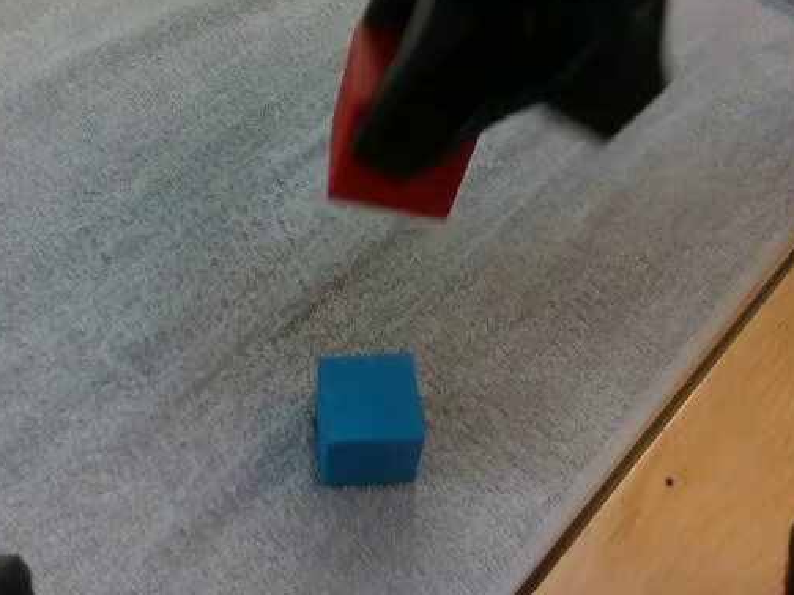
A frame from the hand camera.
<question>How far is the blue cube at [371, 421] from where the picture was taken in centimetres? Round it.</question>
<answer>38 centimetres</answer>
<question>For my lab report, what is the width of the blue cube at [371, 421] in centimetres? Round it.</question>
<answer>4 centimetres</answer>
